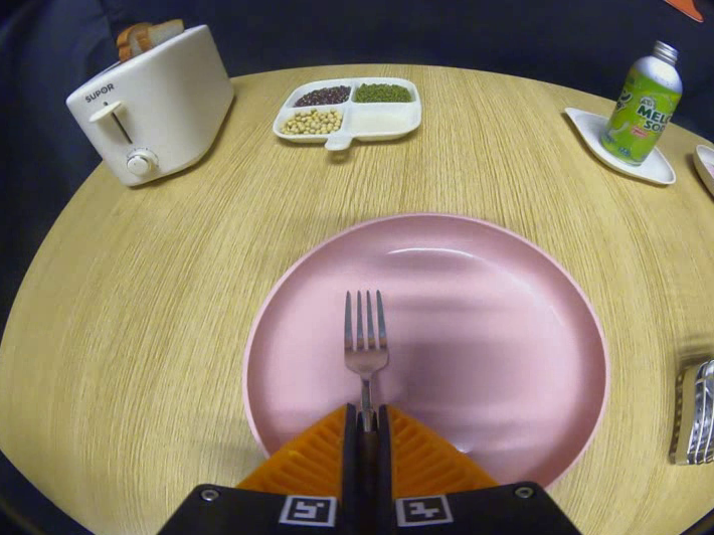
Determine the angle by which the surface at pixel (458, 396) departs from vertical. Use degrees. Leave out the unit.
89
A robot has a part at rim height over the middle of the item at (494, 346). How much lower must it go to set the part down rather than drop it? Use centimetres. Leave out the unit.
2.3
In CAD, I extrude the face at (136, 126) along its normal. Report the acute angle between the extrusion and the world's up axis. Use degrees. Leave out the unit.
89
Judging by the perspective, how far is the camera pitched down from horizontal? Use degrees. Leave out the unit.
60
